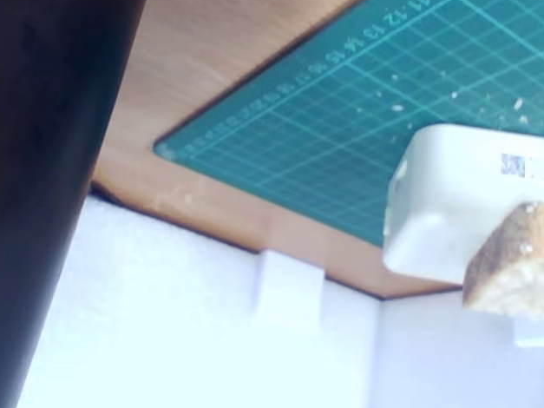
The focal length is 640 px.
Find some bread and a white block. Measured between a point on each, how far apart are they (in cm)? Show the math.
Bread: at (540, 281), depth ~ 35.3 cm
White block: at (290, 279), depth ~ 69.2 cm
Offset across the image ~ 13.9 cm
Depth offset = 69.2 - 35.3 = 33.9 cm
Total distance = sqrt(offset across the image**2 + depth offset**2) = sqrt(13.9**2 + 33.9**2) = 36.6 cm
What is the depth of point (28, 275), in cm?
17.3
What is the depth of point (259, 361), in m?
0.66
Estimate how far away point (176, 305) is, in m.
0.62
